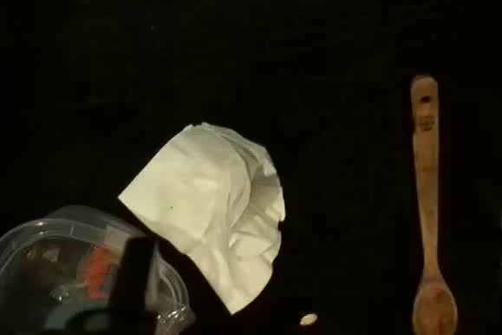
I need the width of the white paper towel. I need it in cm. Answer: 14.1
